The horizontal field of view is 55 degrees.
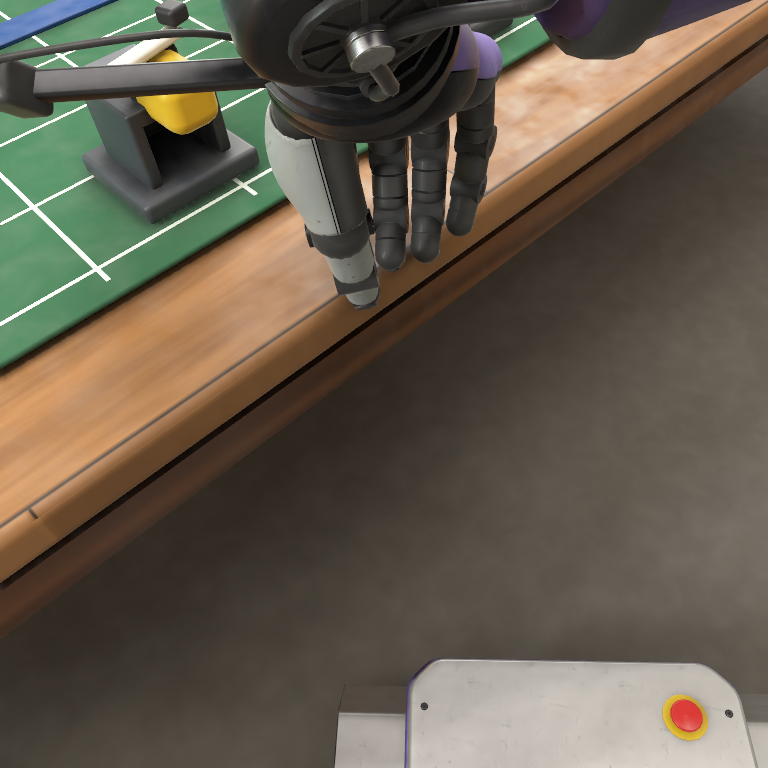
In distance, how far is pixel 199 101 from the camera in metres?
0.567

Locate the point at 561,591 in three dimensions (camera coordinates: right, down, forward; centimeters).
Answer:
(28.6, 33.5, 118.6)

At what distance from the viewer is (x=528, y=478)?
4.330 feet

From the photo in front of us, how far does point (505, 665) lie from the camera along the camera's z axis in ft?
2.802

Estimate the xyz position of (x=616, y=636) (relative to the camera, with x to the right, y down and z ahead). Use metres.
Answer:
(0.359, 0.390, 1.136)

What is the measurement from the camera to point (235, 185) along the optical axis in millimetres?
667

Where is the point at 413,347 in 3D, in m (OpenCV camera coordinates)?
(0.062, -0.076, 1.533)

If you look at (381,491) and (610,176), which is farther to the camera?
(381,491)

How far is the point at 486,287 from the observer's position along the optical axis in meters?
1.627

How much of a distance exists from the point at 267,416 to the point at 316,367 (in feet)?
0.185

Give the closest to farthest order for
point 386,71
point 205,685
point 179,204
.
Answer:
point 386,71
point 179,204
point 205,685

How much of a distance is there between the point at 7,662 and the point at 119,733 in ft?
0.774

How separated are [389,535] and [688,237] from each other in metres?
0.997

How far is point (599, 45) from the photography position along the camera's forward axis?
0.829ft

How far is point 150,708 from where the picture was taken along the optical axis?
1.120 metres

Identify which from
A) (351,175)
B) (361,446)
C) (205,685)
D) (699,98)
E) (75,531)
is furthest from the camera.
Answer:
(361,446)

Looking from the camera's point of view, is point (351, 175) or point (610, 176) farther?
point (610, 176)

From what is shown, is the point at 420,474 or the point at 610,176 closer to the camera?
the point at 610,176

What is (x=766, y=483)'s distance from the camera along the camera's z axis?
1.279 m

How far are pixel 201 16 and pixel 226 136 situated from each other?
32.6cm

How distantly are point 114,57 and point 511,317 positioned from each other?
3.490 ft

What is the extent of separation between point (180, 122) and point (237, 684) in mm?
875

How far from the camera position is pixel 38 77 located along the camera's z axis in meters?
0.291
